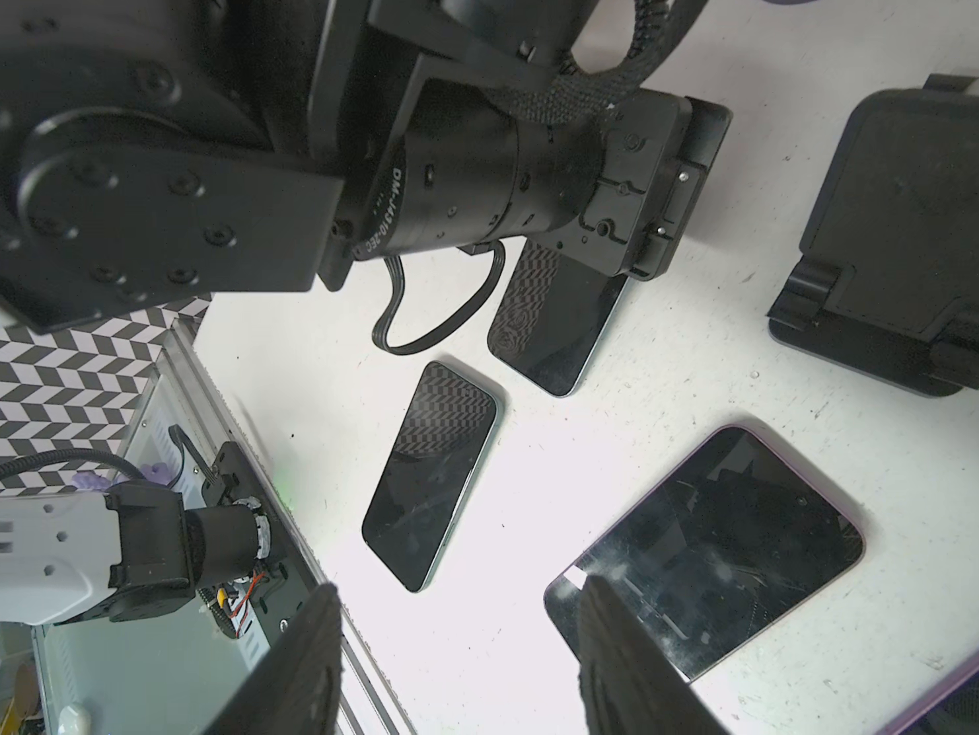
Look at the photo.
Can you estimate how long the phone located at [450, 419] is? approximately 146 millimeters
